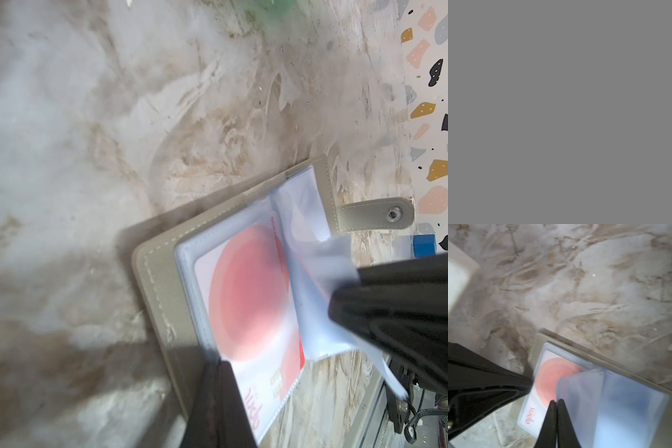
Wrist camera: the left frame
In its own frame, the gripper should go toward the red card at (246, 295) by 0.014 m right and 0.017 m up.
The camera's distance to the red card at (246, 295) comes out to 0.109 m.
